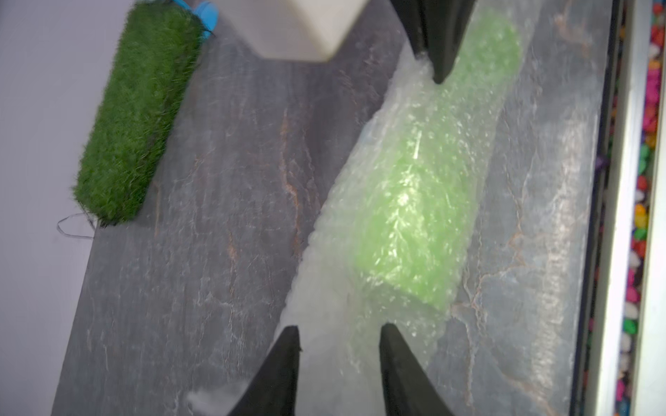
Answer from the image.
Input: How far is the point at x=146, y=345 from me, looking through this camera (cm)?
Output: Somewhere near 36.2 centimeters.
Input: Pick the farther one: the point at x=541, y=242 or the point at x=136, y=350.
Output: I'd go with the point at x=136, y=350.
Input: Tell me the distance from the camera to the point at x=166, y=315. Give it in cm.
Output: Its depth is about 35.2 centimeters.
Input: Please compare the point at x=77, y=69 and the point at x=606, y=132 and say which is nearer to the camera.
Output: The point at x=606, y=132, it seems.
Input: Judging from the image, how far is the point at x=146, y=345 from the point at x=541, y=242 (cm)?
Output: They're about 50.4 centimeters apart.
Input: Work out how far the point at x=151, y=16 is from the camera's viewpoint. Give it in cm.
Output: It's roughly 38.8 centimeters from the lens.
